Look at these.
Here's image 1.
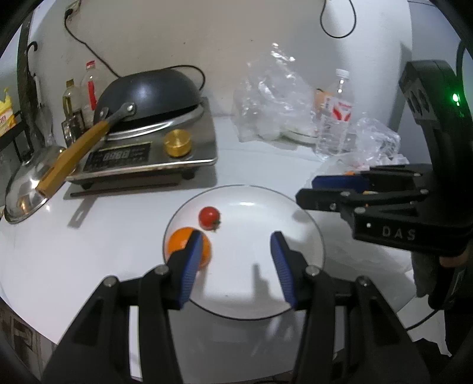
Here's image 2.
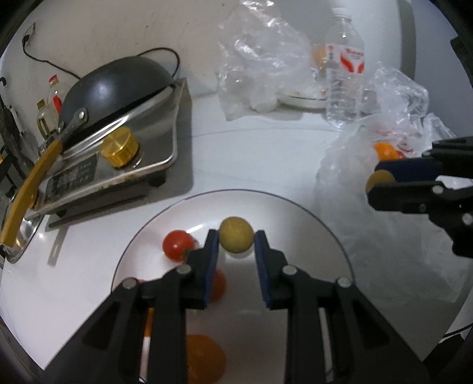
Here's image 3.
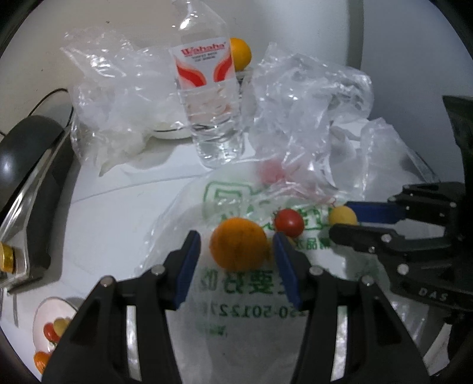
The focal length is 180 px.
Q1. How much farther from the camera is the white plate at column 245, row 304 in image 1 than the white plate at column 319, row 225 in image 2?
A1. 2.7 centimetres

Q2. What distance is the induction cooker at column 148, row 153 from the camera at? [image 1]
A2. 24.6 centimetres

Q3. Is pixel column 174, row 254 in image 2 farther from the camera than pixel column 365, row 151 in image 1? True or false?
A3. false

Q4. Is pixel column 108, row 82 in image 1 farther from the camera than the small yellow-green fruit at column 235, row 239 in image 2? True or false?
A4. true

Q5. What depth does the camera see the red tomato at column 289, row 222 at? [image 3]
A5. 14.7 centimetres

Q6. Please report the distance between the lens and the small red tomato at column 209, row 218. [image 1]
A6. 21.4 centimetres

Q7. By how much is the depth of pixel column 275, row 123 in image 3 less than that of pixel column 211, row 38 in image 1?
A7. 28.3 centimetres

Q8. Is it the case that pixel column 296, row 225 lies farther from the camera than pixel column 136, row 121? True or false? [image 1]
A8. false

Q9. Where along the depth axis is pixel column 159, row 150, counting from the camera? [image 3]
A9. 27.7 centimetres

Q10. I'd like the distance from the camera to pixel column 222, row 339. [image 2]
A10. 9.4 centimetres

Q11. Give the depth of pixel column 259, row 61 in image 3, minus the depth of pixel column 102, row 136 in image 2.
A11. 24.6 centimetres

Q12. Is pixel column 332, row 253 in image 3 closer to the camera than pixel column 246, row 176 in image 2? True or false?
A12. true

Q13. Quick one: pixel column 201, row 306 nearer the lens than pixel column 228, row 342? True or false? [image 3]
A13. false

